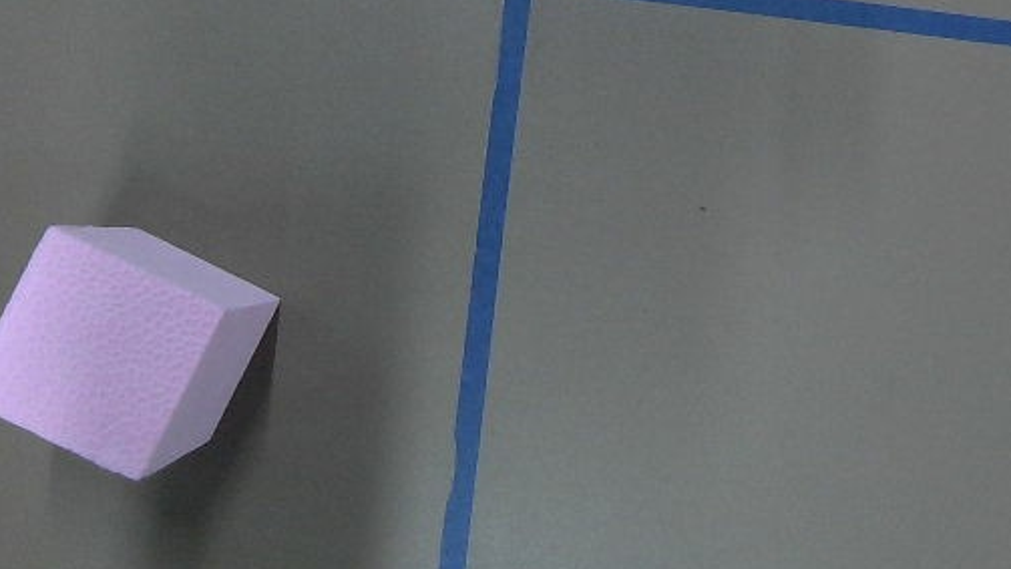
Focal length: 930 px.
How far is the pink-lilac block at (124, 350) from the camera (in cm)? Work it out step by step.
Actual span ≈ 8.1 cm
Edges: (13, 295), (228, 402)
Span in the image = √((228 − 13)² + (402 − 295)²) = 240 px
Distance from the camera = focal length × actual span / span in the image = 930 × 8.1 / 240 = 31.4 cm
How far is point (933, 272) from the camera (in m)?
0.371
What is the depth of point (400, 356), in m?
0.357
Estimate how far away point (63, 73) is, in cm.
35.1
